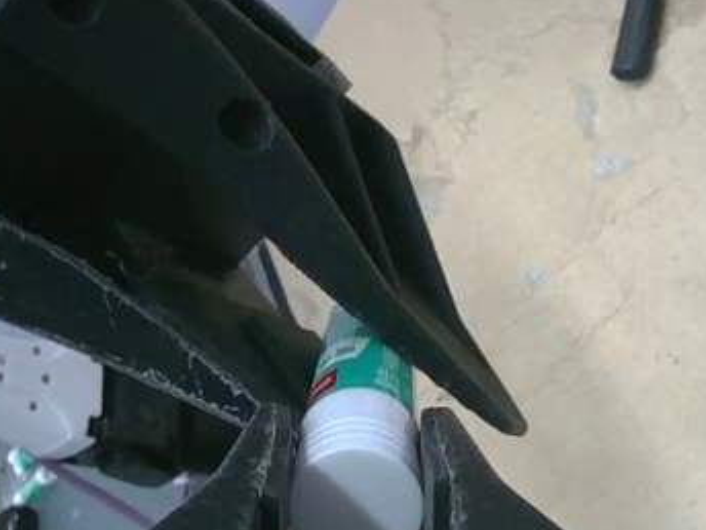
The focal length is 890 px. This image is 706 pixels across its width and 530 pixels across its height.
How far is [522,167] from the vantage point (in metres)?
0.507

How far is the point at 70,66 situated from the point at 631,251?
34.7 centimetres

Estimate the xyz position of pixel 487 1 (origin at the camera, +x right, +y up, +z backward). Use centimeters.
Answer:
(8.4, 16.4, -56.6)

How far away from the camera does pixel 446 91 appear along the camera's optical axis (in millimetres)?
580

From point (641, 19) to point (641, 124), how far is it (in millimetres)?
52

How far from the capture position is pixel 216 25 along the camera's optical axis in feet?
0.516

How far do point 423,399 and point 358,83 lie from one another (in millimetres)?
258

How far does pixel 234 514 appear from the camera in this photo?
100 mm

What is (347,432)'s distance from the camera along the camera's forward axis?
0.420ft

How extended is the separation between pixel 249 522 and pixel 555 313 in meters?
0.382

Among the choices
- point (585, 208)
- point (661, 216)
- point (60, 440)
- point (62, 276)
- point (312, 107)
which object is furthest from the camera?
point (60, 440)

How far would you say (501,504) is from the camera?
10.5 centimetres

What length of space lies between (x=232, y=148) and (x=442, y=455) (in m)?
0.061

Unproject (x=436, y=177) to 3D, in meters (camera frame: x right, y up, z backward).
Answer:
(0.053, 0.054, -0.568)

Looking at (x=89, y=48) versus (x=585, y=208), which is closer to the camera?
(x=89, y=48)

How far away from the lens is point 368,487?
0.124m

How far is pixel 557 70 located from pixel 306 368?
1.191ft

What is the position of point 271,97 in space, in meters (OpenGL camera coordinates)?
(-0.015, 0.032, -0.174)

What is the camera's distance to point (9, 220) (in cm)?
14.8

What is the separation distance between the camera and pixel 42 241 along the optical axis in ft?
0.495

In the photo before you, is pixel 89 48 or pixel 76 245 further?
pixel 76 245

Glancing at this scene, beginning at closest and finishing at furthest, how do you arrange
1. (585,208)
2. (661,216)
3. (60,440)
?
(661,216), (585,208), (60,440)

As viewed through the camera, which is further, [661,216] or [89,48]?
[661,216]
